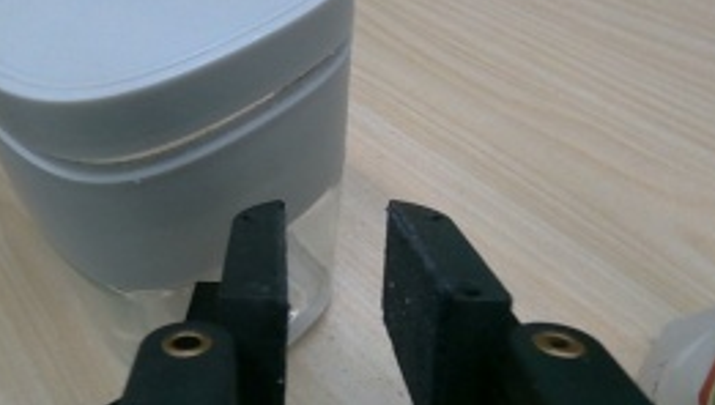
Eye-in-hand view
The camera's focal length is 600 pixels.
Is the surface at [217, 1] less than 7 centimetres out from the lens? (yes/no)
no
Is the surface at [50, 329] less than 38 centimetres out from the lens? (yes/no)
yes
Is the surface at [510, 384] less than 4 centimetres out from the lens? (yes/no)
no
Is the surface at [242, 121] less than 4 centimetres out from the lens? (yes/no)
no
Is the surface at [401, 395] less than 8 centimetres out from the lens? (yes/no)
no
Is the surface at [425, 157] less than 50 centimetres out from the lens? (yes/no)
yes
